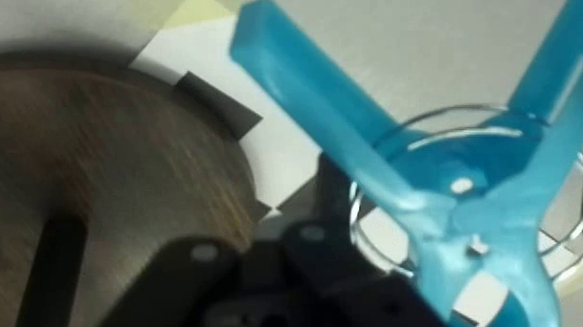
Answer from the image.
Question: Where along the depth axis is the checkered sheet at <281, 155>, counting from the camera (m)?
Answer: The checkered sheet at <281, 155> sits about 0.311 m away.

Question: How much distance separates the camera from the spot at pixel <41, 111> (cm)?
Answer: The spot at pixel <41, 111> sits about 26.8 cm away.

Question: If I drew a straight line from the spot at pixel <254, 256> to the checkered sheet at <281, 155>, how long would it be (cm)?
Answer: ~18.5 cm

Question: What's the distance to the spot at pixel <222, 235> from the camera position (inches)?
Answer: Roughly 12.6 in.

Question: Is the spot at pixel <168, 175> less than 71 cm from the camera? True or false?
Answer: True

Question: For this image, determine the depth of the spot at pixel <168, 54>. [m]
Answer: Estimated at 0.271 m.

